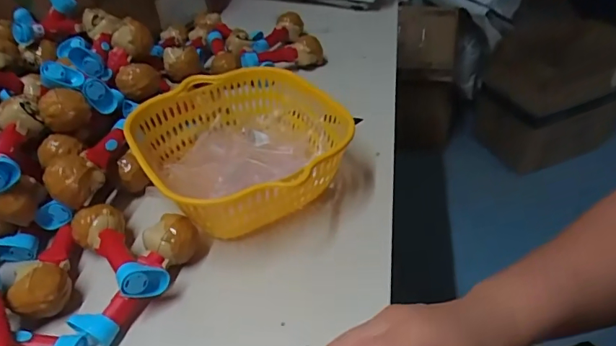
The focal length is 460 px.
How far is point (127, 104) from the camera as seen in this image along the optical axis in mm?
515

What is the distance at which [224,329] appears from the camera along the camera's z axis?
40.0 centimetres

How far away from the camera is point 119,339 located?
0.363 meters

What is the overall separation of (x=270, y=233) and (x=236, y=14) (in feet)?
2.139

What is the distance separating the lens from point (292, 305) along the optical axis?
430mm

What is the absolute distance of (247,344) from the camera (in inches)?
15.88

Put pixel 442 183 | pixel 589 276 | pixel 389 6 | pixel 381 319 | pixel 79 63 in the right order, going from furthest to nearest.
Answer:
pixel 442 183
pixel 389 6
pixel 79 63
pixel 589 276
pixel 381 319

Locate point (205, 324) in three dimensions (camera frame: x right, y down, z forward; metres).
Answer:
(-0.088, 0.131, 0.395)

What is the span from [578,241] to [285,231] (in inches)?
9.75

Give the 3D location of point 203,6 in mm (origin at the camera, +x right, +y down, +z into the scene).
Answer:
(-171, -273, 758)

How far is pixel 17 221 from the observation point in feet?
1.354

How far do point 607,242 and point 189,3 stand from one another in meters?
0.650

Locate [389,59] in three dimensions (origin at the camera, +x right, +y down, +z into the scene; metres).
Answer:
(0.179, -0.251, 1.028)

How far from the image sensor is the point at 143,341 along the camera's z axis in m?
0.370

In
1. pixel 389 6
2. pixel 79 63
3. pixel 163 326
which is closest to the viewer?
pixel 163 326

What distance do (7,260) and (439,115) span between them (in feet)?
4.825

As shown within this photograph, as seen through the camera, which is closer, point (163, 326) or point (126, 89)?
point (163, 326)

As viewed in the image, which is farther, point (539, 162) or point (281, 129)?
point (539, 162)

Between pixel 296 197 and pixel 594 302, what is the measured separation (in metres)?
0.247

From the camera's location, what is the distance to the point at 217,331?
1.301 feet

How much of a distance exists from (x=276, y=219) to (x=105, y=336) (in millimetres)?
177

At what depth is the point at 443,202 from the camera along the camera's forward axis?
71.97 inches

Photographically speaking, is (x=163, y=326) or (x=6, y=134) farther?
(x=6, y=134)
